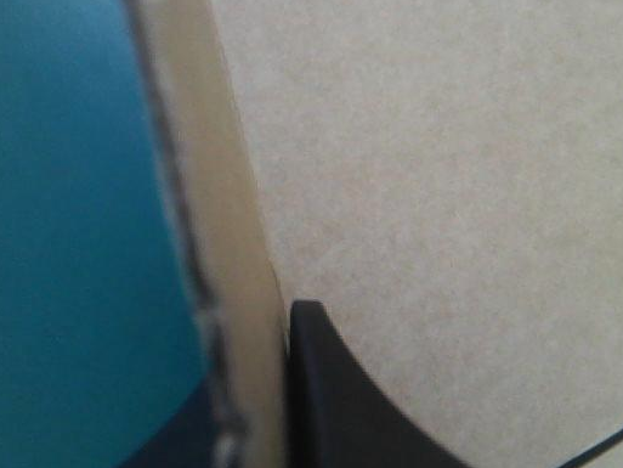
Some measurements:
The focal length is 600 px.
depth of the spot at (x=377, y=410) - 81 millimetres
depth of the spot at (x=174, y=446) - 72 millimetres
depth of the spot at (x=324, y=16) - 228 millimetres
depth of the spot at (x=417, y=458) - 70 millimetres
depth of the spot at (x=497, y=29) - 228 millimetres
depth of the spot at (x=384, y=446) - 73 millimetres
